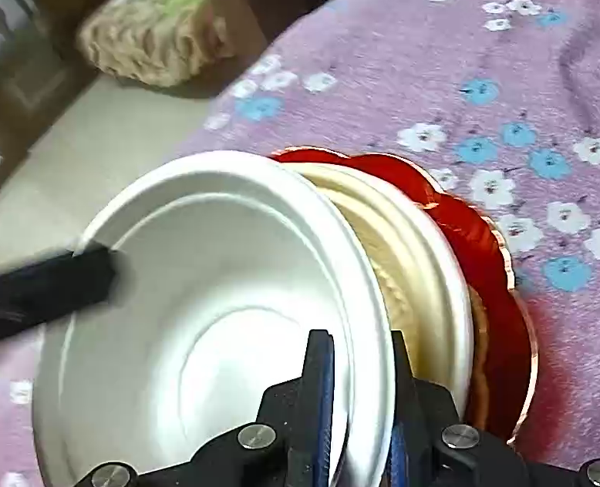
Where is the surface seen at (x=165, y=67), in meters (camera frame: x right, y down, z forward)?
(-0.568, -0.715, 1.808)

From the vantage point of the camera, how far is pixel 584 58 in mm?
237

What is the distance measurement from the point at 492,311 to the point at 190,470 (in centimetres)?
10.9

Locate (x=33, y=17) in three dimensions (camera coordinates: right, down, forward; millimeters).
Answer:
(-1687, -1352, 2349)

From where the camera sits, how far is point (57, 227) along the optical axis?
6.342 ft

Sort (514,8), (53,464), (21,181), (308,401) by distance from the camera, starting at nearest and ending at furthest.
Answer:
(308,401) < (53,464) < (514,8) < (21,181)

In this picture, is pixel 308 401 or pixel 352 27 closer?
pixel 308 401

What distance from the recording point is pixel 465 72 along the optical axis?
0.27 meters

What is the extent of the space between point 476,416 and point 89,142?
8.125 feet

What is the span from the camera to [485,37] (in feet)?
0.93

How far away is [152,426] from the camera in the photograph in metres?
0.17

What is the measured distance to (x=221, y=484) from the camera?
71 millimetres

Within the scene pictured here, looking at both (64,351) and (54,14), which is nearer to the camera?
(64,351)

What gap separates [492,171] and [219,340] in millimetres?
157

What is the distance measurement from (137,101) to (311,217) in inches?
93.65

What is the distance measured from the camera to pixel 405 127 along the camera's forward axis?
0.881 feet

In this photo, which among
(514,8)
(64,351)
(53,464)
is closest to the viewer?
(53,464)

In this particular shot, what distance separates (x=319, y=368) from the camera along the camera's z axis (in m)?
0.10

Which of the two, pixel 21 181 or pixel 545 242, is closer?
pixel 545 242

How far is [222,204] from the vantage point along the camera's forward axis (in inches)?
6.25

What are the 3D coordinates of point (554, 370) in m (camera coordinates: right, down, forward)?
(0.098, 0.051, 0.162)

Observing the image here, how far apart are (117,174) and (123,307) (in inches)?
75.51

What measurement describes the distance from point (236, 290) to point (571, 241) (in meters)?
0.15
